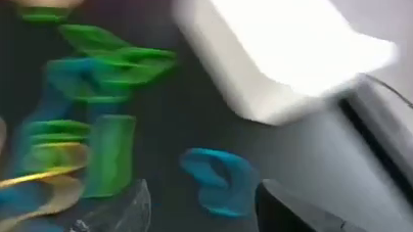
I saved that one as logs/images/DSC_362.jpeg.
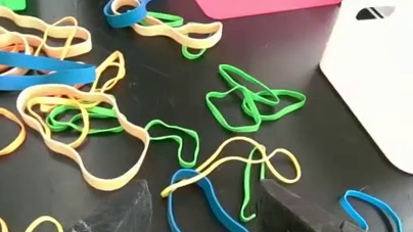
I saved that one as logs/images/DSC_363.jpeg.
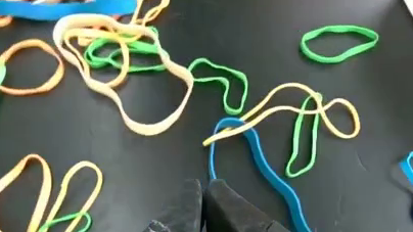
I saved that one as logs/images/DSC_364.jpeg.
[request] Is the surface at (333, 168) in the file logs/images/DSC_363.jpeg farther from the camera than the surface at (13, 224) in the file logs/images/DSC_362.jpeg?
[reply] Yes
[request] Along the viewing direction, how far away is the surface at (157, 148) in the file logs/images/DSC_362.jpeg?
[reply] About 12.3 inches
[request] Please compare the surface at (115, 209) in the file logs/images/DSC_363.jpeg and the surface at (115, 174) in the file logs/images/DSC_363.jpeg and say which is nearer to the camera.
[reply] The surface at (115, 209) in the file logs/images/DSC_363.jpeg
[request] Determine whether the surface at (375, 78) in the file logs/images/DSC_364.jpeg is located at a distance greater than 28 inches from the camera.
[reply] No
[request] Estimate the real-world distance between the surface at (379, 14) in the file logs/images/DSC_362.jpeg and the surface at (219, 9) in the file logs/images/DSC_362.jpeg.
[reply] About 78.4 inches
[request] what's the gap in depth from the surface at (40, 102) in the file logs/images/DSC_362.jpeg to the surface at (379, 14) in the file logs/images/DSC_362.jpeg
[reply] About 67.7 inches
